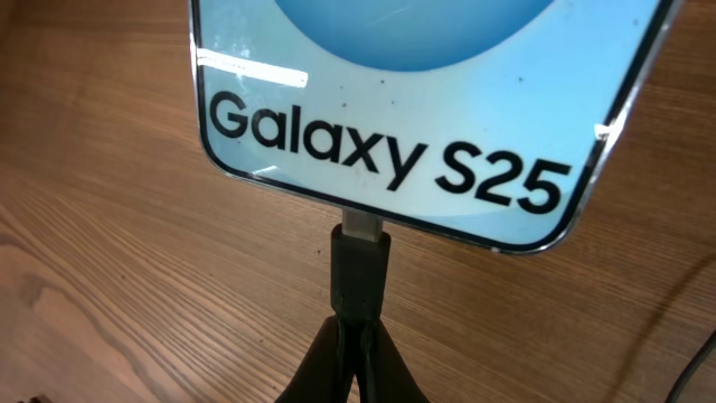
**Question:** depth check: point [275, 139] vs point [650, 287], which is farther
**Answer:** point [650, 287]

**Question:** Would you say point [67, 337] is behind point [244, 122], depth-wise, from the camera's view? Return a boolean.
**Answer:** true

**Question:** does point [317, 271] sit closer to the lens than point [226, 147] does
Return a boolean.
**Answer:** false

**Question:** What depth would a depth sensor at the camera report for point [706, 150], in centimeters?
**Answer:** approximately 24.3 cm

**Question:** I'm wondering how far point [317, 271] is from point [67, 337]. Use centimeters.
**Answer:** approximately 34.8 cm

